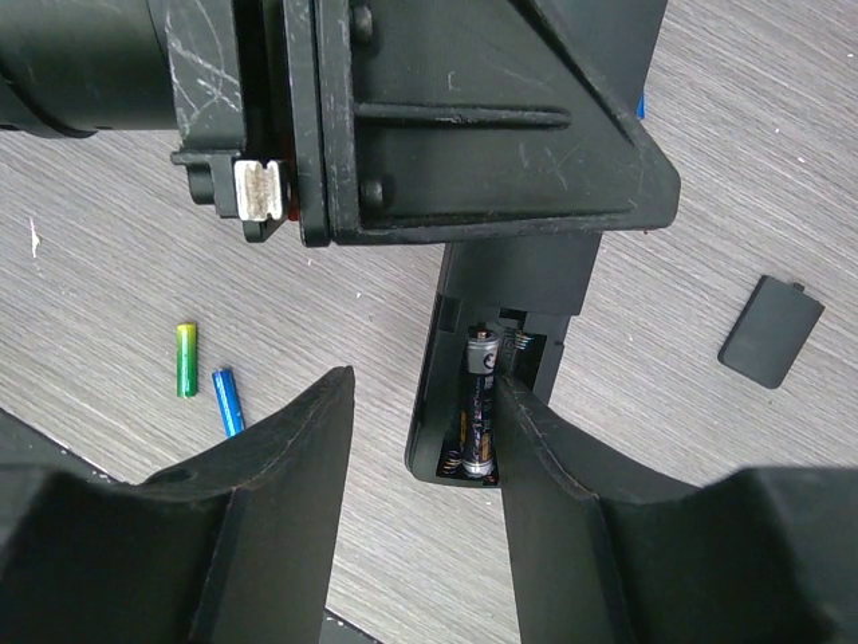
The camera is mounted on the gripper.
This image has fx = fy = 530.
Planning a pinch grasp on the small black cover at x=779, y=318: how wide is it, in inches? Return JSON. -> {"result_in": 1.6}
